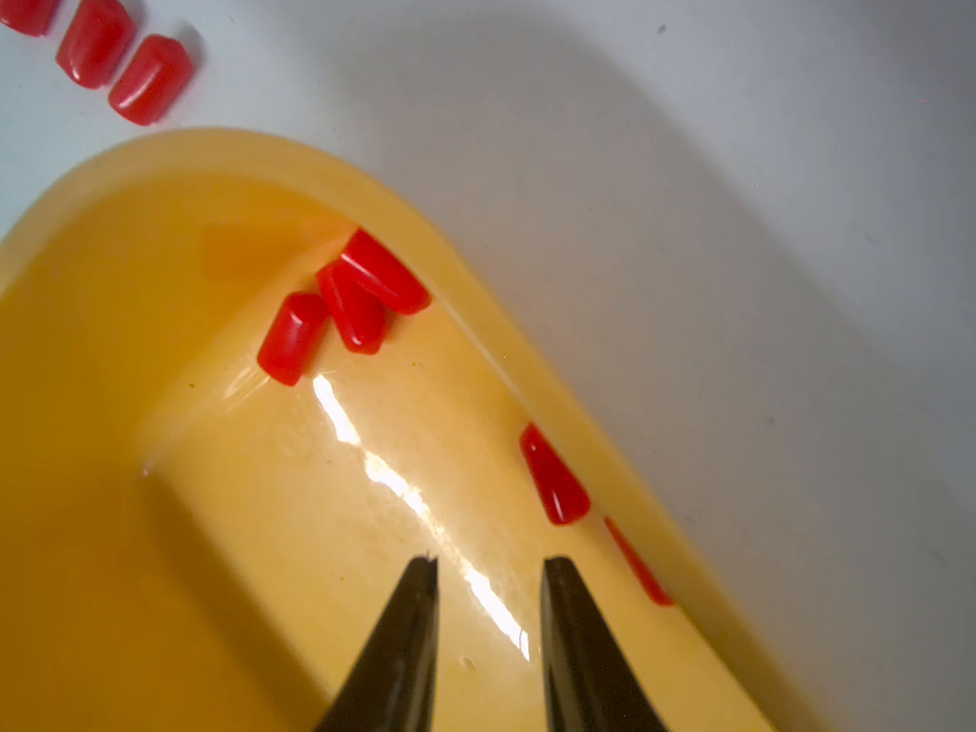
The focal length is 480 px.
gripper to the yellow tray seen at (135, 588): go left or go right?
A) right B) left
B) left
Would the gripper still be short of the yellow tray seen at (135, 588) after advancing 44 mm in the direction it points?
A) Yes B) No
B) No
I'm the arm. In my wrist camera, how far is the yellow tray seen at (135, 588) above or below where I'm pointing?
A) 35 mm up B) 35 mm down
B) 35 mm down
